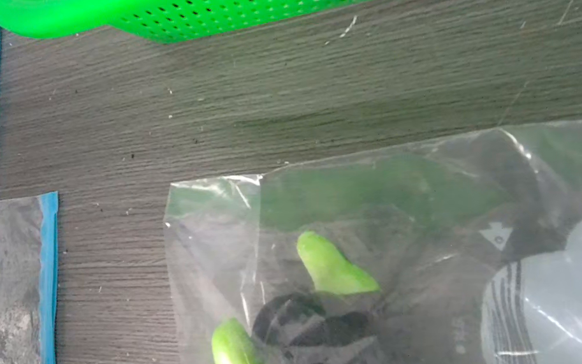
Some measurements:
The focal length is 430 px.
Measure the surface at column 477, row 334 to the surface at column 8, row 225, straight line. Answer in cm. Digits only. 28.8
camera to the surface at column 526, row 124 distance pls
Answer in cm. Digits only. 19.2
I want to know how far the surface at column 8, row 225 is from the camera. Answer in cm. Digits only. 27.6
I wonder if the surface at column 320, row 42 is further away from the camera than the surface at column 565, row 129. Yep.
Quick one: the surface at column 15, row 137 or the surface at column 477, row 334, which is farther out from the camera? surface at column 15, row 137
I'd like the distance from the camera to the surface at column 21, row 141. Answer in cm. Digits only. 28.3
